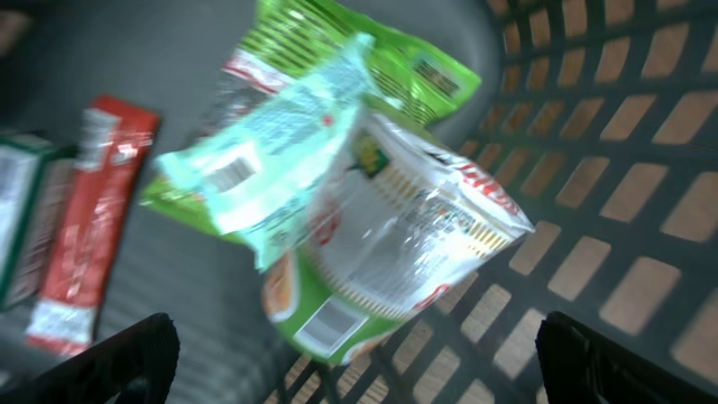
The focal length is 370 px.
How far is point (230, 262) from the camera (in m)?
0.244
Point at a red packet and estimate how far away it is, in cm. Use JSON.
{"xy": [118, 124], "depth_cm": 21.0}
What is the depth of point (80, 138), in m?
0.208
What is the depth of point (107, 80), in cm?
20.6
